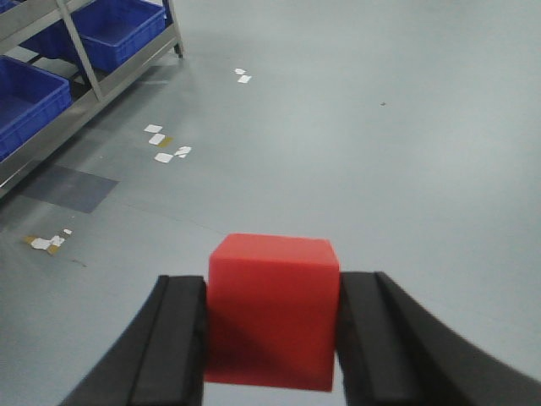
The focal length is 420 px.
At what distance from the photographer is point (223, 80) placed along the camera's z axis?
1.997 m

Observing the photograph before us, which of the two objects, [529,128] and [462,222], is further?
[529,128]

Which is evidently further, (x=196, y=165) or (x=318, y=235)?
(x=196, y=165)

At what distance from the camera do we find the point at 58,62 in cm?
204.5

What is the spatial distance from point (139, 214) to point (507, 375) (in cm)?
144.1

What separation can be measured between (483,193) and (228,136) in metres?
0.944

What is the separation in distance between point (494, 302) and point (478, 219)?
28.0 cm

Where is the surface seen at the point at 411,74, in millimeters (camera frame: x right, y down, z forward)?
(631, -517, 1872)

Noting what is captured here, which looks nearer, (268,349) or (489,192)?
(268,349)

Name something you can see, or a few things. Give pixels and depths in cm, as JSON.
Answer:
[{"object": "red block", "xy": [272, 308], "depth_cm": 13.0}]

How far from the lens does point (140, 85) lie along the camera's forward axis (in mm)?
2051

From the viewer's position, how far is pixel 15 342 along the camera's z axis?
45.19 inches

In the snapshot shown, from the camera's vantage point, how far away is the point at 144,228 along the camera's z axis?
4.547ft

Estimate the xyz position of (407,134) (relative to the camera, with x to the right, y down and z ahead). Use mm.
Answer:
(519, -208, 1584)

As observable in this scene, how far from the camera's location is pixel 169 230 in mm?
1369

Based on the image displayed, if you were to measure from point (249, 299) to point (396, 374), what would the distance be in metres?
0.047

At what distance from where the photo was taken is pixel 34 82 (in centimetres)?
163.8

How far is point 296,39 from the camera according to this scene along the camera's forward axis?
2.220 m
